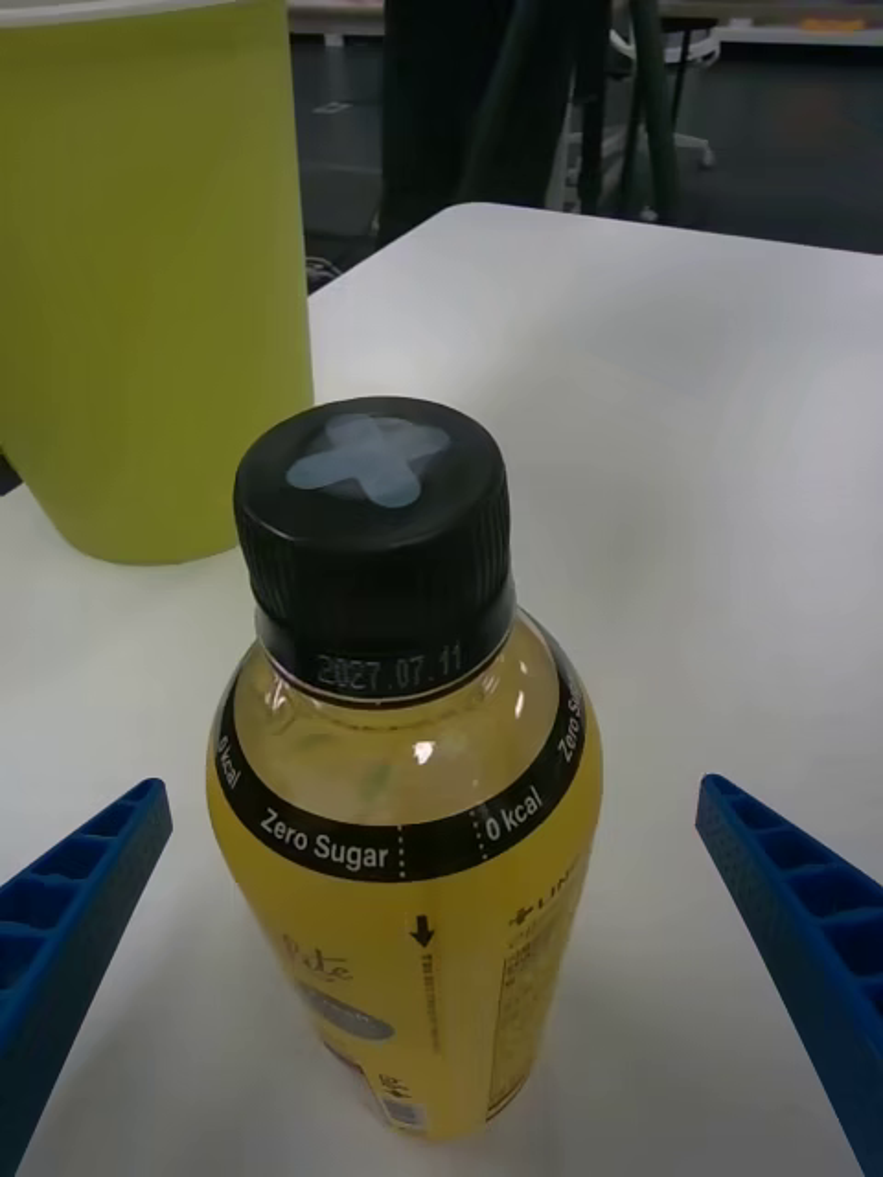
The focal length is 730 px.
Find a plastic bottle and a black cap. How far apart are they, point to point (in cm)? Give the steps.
Plastic bottle: at (414, 802), depth ≈ 8.8 cm
Black cap: at (372, 545), depth ≈ 6.9 cm
Offset in the image plane ≈ 3.0 cm
Depth offset = 8.8 − 6.9 = 1.9 cm
Straight-line distance = √(offset in the image plane² + depth offset²) = √(3.0² + 1.9²) = 3.6 cm
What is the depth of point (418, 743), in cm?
8.7
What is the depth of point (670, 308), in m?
0.58
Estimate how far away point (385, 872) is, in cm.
8.8
